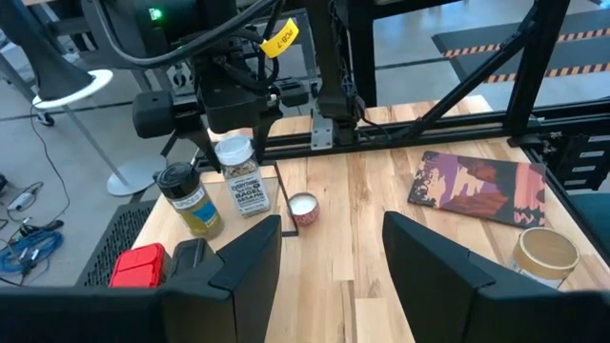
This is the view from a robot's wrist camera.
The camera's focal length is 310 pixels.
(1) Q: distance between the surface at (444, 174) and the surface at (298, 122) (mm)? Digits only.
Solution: 415
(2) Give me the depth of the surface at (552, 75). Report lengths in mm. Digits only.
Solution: 2122
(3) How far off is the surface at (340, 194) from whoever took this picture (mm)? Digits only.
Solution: 639
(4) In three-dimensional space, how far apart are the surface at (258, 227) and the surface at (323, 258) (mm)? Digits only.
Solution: 462
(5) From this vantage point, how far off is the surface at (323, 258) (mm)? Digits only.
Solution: 534
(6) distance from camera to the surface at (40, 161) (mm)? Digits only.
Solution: 2496
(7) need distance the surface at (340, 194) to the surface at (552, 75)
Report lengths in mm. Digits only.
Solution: 2325
